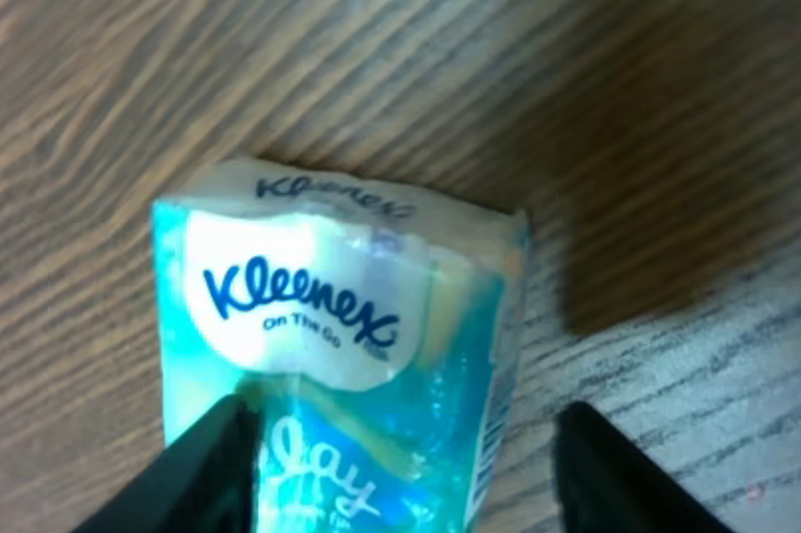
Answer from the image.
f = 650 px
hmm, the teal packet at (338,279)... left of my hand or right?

left

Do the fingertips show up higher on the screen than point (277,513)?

yes

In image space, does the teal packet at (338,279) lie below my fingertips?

no

